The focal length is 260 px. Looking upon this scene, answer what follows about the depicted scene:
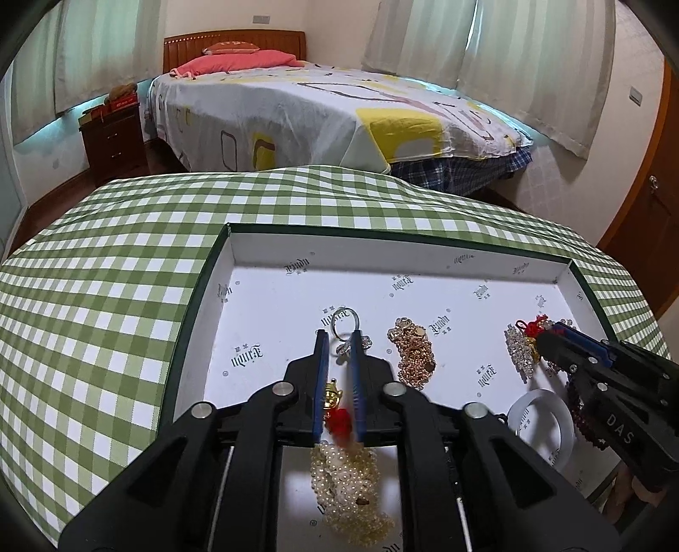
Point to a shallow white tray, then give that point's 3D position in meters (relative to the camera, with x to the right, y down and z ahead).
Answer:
(382, 251), at (0.030, -0.016, 0.184)

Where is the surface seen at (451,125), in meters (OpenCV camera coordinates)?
(0.238, -0.318, 0.457)

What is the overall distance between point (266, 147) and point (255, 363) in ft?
1.485

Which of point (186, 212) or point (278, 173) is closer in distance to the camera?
point (186, 212)

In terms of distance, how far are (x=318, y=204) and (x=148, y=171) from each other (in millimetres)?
1739

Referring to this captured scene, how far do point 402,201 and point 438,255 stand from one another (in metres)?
0.132

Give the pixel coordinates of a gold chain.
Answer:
[414,353]

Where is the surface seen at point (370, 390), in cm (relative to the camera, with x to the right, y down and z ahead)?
(1.0, 3.9, 8.2)

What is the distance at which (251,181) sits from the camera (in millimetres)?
264

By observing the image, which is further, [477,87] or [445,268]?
[477,87]

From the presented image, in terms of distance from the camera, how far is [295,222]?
0.225m

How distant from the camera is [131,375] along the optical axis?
11.2 cm

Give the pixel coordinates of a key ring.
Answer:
[345,319]

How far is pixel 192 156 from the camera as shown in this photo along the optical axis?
2.737 feet

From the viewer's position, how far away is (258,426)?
0.060m

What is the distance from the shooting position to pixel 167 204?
219mm

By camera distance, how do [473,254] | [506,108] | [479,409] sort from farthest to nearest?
[506,108] → [473,254] → [479,409]

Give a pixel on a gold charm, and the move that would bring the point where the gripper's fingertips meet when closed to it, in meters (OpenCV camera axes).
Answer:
[334, 397], offset (-0.003, 0.030, -0.003)

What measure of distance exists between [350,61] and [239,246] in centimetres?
235.6

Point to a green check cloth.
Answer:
[106,297]

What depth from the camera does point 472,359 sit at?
15.2cm

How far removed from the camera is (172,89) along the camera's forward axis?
85.5cm
